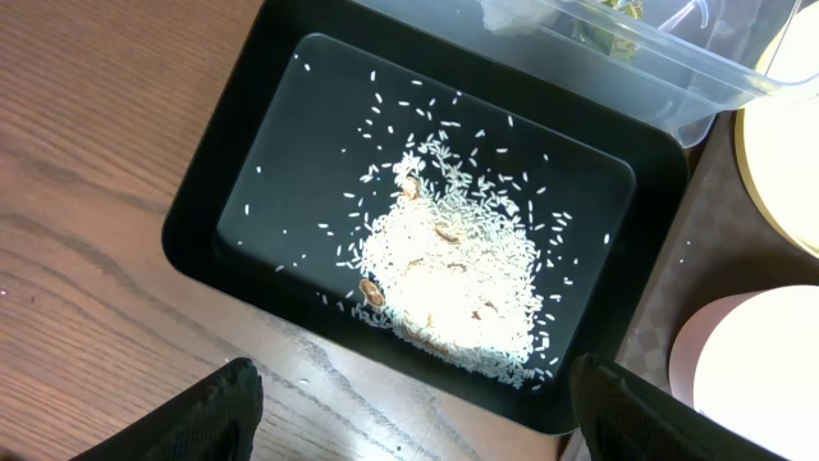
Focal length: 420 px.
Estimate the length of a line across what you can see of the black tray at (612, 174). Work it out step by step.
Physical size ≈ 27.4 cm
Opposite edges: (213, 114), (637, 298)
Size in pixels = √((637 − 213)² + (298 − 114)²) = 462 px
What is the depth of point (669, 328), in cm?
27.3
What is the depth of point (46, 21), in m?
0.292
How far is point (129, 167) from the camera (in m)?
0.288
